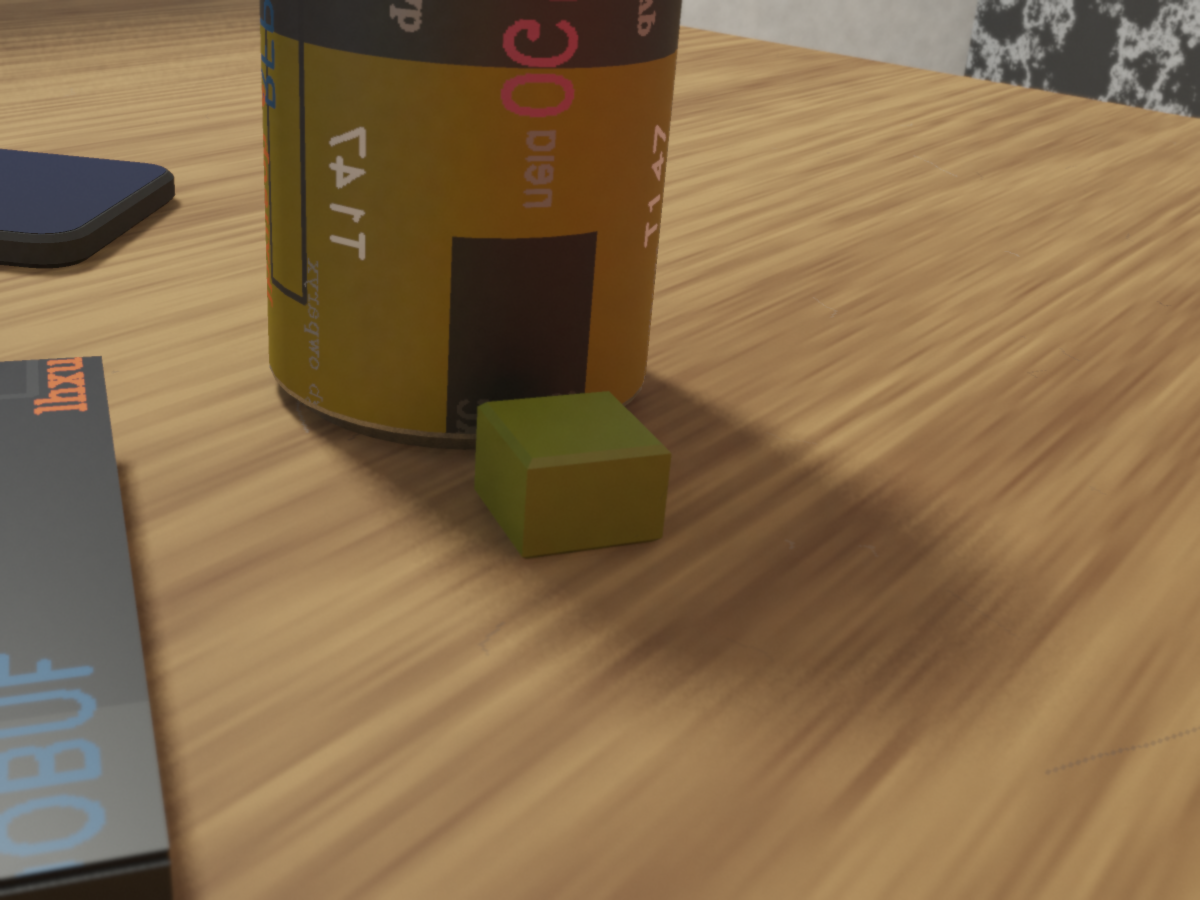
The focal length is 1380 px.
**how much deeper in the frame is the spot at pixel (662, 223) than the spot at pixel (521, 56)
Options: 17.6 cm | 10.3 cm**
17.6 cm

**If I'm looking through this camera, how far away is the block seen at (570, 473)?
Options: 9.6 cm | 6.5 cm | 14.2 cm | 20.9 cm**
20.9 cm

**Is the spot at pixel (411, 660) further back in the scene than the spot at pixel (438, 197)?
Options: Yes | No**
No

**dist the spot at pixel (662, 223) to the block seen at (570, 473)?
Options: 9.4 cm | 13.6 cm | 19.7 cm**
19.7 cm

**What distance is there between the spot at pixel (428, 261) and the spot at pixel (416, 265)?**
0.2 cm.

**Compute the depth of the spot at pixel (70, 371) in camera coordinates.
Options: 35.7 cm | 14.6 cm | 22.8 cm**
22.8 cm

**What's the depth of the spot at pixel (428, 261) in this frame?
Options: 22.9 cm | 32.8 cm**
22.9 cm

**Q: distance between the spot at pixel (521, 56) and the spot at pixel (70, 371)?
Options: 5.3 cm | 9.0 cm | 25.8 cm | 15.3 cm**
9.0 cm

